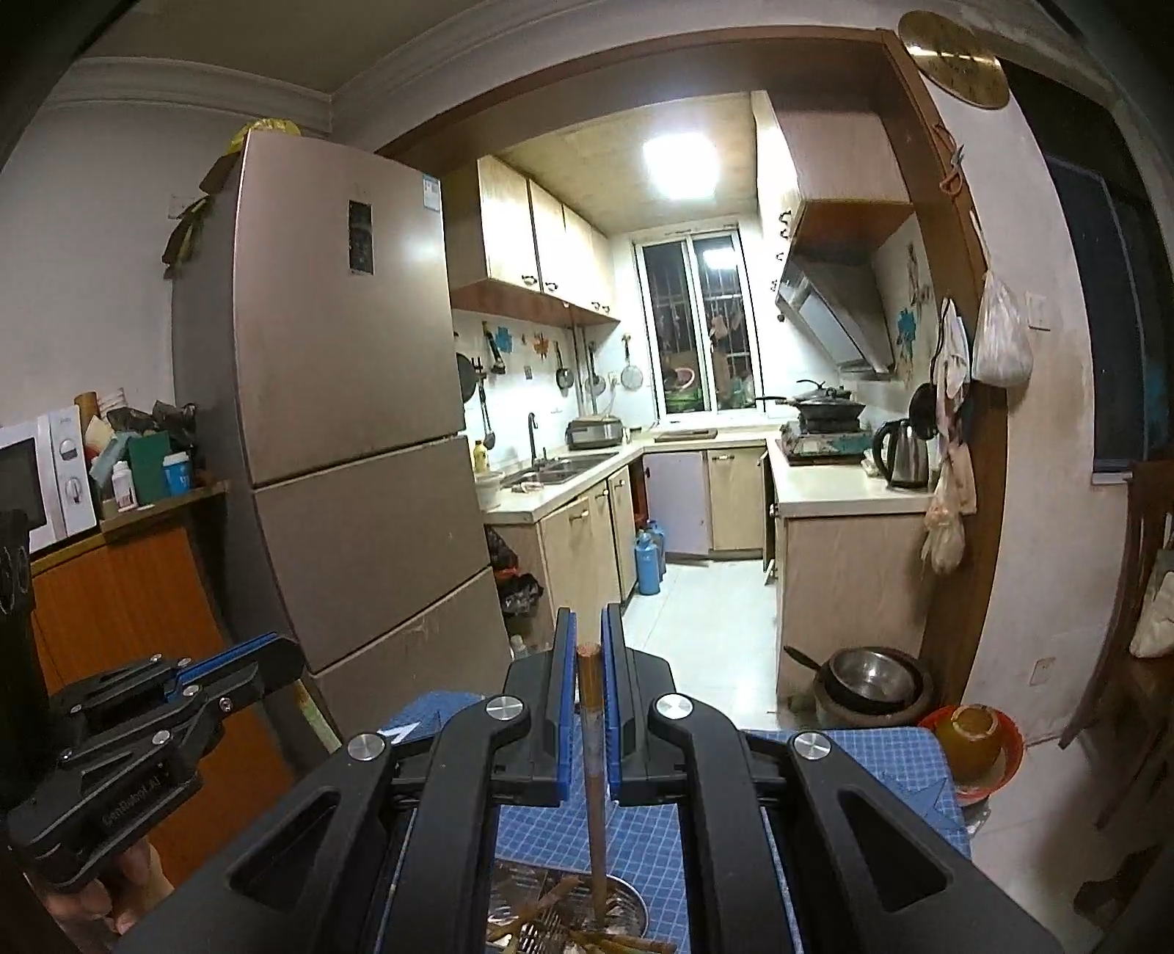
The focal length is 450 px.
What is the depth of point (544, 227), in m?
1.973
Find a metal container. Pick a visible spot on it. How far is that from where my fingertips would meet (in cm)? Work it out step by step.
Where the fingertips would meet: at (588, 624), depth ~ 12.9 cm
Metal container: at (588, 432), depth ~ 296.6 cm
Forward = object depth - fingertip depth = 296.6 - 12.9 = 283.7 cm
Right of the fingertips ~ 2.3 cm
Down from the fingertips ~ -48.0 cm
Straight-line distance = sqrt(forward**2 + right**2 + down**2) = sqrt(283.7**2 + 2.3**2 + (-48.0)**2) = 287.7 cm
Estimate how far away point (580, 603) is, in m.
1.846
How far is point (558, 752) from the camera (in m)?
0.071
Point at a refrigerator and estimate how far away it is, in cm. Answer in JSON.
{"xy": [312, 319], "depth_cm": 66.6}
